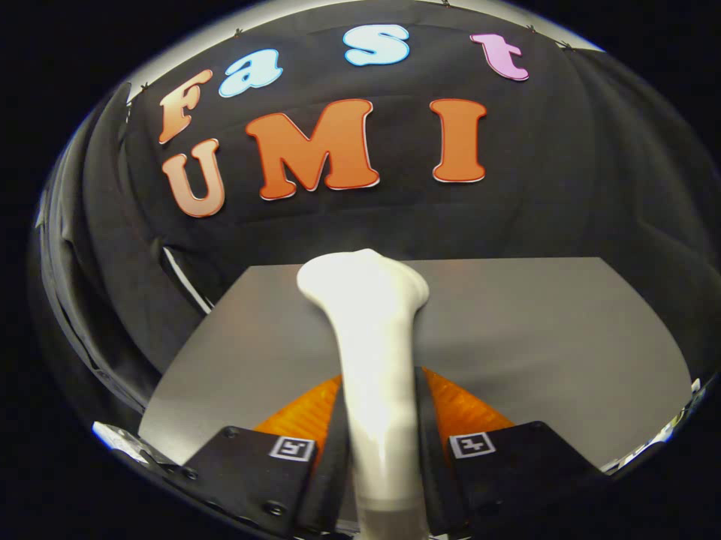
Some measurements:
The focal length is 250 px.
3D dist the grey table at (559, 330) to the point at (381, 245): 75.2cm
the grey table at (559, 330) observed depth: 16.0cm
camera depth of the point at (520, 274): 25.0cm
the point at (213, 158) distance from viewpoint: 67.4cm
